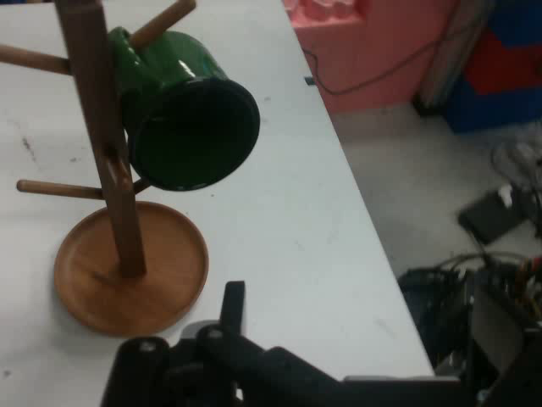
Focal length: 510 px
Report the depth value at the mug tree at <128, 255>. 474 mm
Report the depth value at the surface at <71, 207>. 567 mm
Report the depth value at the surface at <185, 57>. 319 mm
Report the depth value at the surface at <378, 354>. 517 mm
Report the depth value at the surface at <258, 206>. 602 mm
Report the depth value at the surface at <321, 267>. 566 mm
